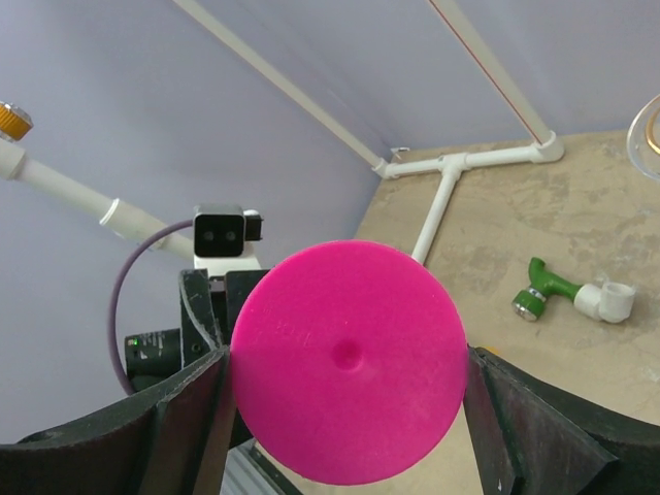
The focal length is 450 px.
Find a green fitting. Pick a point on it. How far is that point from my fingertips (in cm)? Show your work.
Where the fingertips would meet: at (352, 333), depth ≈ 14.8 cm
Green fitting: at (548, 286), depth ≈ 59.2 cm
Forward = object depth - fingertip depth = 59.2 - 14.8 = 44.4 cm
Right of the fingertips ≈ 25.4 cm
Down from the fingertips ≈ 1.7 cm
Total distance = √(forward² + right² + down²) = √(44.4² + 25.4² + 1.7²) = 51.2 cm
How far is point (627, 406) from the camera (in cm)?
48.8
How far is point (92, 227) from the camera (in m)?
0.707
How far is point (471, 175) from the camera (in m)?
0.828
